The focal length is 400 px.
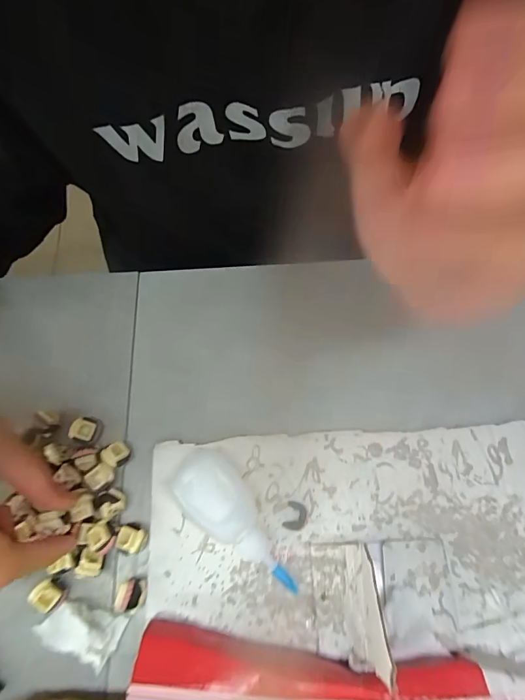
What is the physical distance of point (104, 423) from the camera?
0.864ft

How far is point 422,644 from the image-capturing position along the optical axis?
0.659ft

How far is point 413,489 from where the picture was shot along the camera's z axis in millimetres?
242

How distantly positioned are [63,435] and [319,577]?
0.181m

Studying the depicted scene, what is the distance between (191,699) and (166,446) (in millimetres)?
127

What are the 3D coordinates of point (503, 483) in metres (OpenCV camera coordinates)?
(0.146, 0.081, 0.241)

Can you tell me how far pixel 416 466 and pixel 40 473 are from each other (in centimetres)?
21.4

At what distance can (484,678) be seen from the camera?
18.6cm

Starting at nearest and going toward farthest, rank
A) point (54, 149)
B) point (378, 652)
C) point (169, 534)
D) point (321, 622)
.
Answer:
point (378, 652) < point (321, 622) < point (169, 534) < point (54, 149)

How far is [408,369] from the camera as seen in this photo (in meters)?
0.265

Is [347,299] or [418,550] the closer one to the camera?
[418,550]

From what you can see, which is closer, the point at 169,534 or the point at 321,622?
the point at 321,622

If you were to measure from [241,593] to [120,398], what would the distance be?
5.65 inches

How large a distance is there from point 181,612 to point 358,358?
186mm

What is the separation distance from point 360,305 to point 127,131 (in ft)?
0.639

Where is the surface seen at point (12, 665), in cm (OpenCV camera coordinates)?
(-13.6, 17.1, 21.4)

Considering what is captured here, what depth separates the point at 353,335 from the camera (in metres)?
0.275

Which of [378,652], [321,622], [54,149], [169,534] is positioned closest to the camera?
[378,652]

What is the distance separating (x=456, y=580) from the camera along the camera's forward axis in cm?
22.2

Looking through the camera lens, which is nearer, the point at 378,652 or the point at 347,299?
the point at 378,652

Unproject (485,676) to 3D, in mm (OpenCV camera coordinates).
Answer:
(105, 154, 187)

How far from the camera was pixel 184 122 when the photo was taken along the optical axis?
10.61 inches

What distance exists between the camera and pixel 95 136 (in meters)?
0.265
